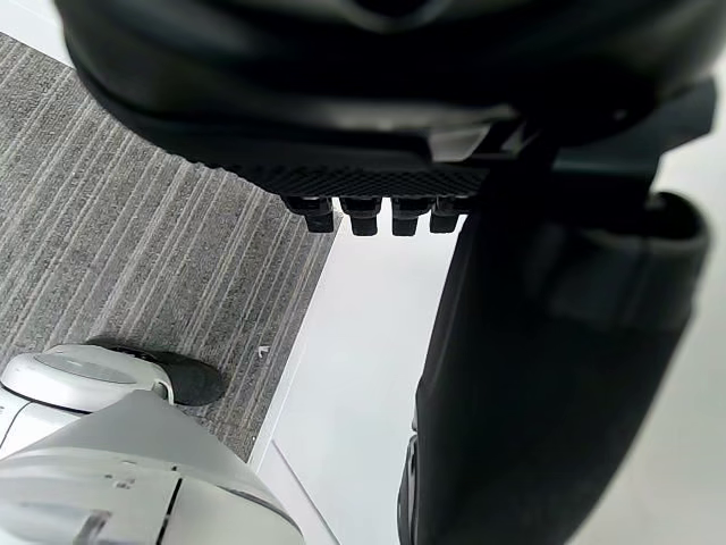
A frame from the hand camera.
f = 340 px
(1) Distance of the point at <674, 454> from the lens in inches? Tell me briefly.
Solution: Estimated at 3.8 inches.
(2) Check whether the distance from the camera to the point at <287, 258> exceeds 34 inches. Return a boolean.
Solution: false
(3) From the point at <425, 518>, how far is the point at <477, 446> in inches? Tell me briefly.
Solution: Close to 0.9 inches.
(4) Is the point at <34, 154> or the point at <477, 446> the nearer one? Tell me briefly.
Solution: The point at <477, 446> sits closer.
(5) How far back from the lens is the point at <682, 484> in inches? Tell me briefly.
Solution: 3.6 inches.
